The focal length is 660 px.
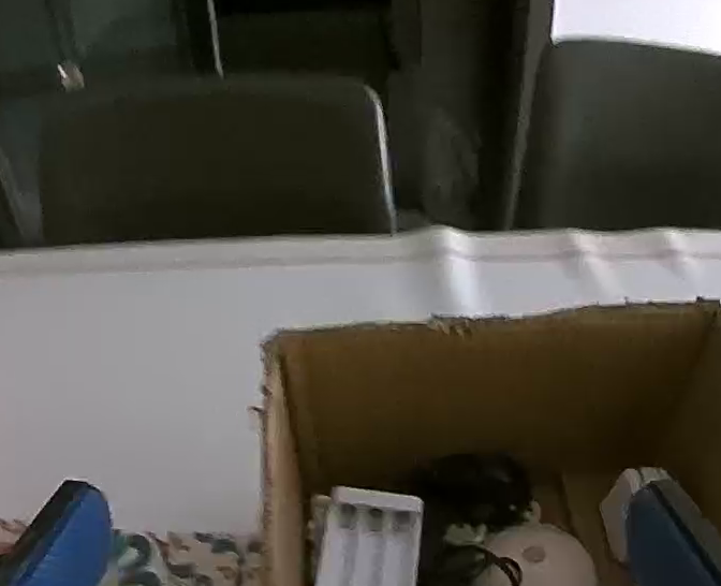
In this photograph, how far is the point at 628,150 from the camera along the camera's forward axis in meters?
0.732

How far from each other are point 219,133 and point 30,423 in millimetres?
321

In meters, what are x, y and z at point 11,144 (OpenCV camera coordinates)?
(-0.929, -0.398, 1.552)

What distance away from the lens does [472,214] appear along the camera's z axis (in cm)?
183.1

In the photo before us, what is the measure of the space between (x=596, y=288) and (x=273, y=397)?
36.4cm

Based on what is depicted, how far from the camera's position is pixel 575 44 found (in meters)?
0.706

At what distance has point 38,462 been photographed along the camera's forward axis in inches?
16.65

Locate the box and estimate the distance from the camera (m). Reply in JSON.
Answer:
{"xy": [546, 497], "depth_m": 0.379}

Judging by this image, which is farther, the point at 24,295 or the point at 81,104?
the point at 81,104

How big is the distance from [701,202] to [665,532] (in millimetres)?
756

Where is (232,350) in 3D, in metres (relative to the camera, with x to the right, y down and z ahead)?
(-0.099, 0.044, 0.503)

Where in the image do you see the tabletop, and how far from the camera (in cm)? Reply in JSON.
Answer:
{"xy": [162, 316], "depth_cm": 53.4}

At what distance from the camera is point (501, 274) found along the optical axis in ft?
1.836

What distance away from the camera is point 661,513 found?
96mm

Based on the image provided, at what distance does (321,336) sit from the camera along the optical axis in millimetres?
297

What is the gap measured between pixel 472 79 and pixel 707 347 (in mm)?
1384

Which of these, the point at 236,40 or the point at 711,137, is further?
the point at 236,40

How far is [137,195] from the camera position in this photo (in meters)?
0.633

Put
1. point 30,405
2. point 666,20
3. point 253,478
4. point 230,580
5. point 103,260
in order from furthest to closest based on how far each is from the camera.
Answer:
point 666,20 > point 103,260 > point 30,405 > point 253,478 > point 230,580
